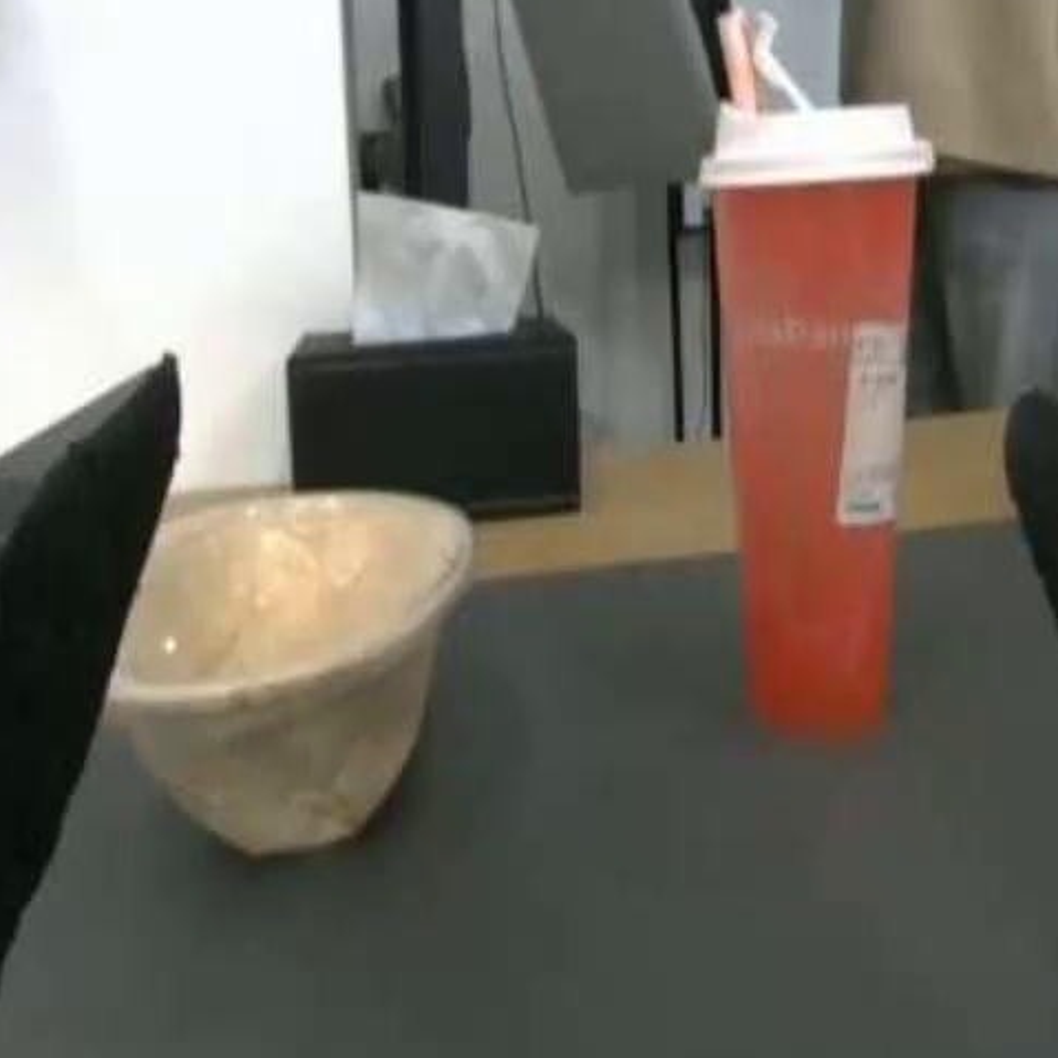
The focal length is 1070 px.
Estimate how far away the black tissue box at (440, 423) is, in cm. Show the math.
Actual size ~ 19.2 cm
Edge pixels: (290, 432), (576, 415)
Size in pixels = sqrt((576 - 290)**2 + (432 - 415)**2) = 287 px
Depth = focal length * actual size / size in pixels = 1070 * 19.2 / 287 = 71.6 cm
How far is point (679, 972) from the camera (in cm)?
32.5
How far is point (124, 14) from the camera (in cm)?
82.2
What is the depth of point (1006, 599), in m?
0.551
